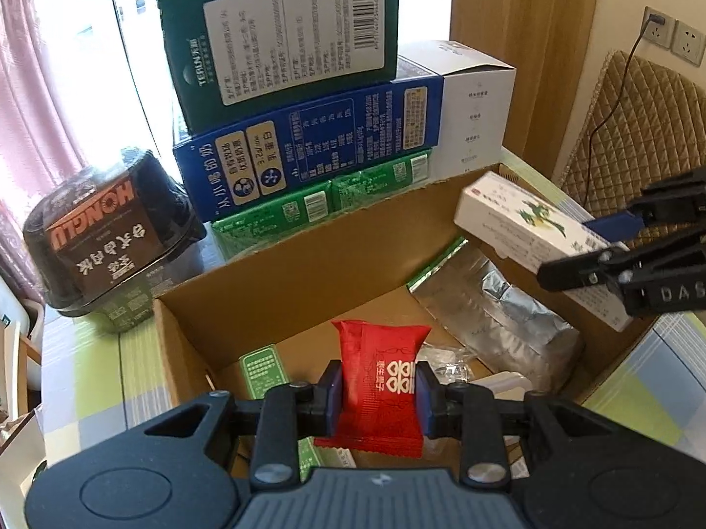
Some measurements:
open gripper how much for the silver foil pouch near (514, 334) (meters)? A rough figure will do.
0.07 meters.
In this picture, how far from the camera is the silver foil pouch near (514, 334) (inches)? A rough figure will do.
12 inches.
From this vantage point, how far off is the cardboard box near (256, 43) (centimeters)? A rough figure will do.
23 centimeters.
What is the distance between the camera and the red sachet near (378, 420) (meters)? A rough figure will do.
0.14 meters.
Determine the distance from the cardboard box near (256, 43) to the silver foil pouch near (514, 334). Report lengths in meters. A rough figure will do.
0.33 meters.
